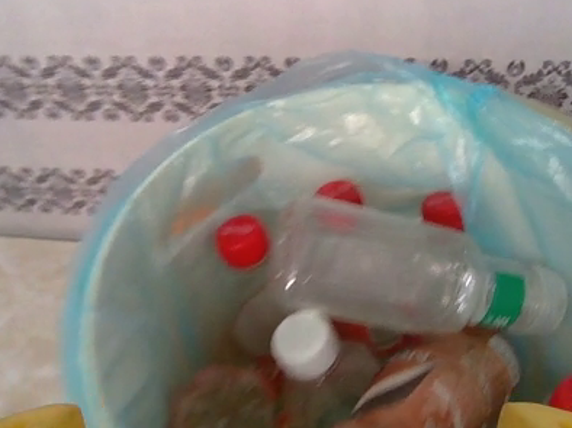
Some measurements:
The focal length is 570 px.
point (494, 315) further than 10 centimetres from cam Yep.
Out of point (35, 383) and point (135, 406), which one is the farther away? I'd go with point (35, 383).
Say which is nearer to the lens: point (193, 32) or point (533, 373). Point (533, 373) is the nearer one.
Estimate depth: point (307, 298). 29.0 centimetres, roughly.
